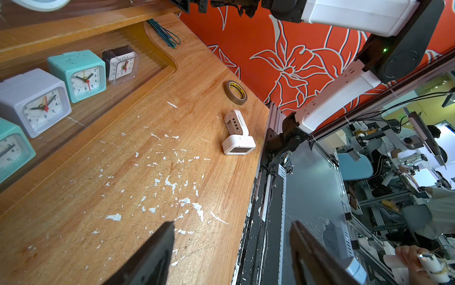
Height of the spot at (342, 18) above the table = 0.341 meters
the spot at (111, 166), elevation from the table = 0.000 meters
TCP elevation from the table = 0.222 meters
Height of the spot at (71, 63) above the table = 0.078 meters
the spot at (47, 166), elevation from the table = 0.023 meters
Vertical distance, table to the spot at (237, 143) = 0.047 meters
